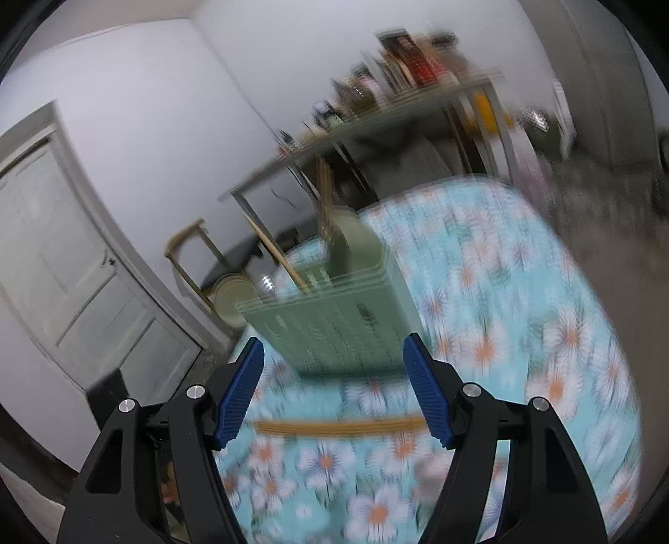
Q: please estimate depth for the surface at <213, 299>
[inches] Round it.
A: 53 inches
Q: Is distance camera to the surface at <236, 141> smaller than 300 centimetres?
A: yep
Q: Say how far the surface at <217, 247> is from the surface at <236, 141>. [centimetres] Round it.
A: 96 centimetres
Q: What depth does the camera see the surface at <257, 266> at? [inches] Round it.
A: 74 inches
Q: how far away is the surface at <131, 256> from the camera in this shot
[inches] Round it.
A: 46 inches
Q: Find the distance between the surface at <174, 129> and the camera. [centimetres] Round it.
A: 134 centimetres
